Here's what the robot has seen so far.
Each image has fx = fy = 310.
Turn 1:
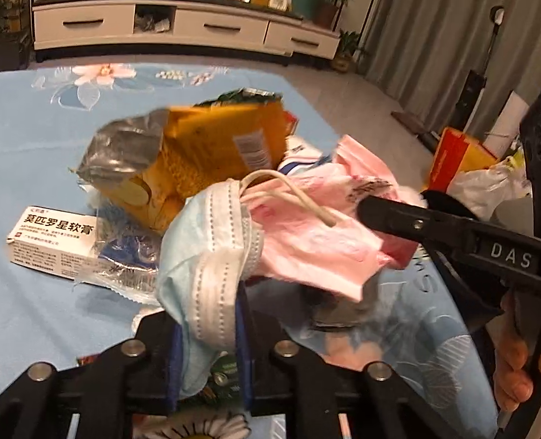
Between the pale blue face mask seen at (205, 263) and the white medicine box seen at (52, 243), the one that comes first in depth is the pale blue face mask.
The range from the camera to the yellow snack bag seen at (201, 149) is 0.160 m.
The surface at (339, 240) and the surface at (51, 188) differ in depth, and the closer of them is the surface at (339, 240).
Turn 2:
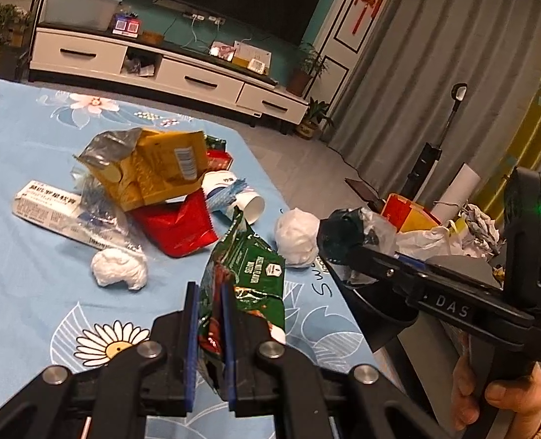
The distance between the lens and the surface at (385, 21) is 2.269 m.
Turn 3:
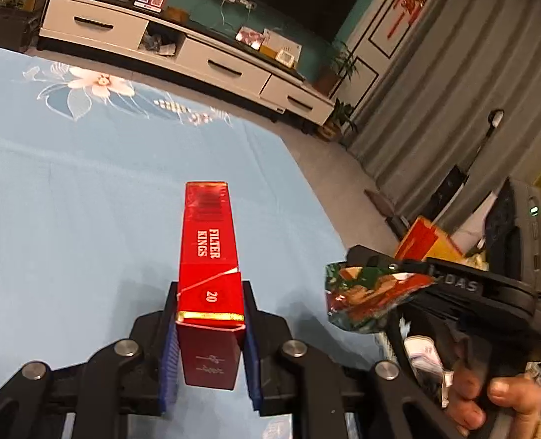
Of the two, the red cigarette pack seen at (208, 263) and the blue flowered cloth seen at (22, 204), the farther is the blue flowered cloth.
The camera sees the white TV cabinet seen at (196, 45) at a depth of 1.525 m.
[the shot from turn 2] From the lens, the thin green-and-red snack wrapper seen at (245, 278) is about 0.140 m away.
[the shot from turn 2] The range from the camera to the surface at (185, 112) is 1.880 m.
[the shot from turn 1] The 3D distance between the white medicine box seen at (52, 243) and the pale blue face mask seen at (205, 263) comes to 0.148 m.
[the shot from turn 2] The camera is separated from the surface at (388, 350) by 1.021 m.
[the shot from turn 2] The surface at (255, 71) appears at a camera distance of 2.112 m.
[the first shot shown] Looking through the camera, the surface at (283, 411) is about 0.068 m away.
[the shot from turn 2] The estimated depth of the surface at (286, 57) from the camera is 2.271 m.
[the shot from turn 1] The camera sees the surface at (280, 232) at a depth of 0.148 m.
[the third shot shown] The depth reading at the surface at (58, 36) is 1.137 m.
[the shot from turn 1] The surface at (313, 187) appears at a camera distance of 0.153 m.
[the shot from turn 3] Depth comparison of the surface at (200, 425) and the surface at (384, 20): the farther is the surface at (384, 20).
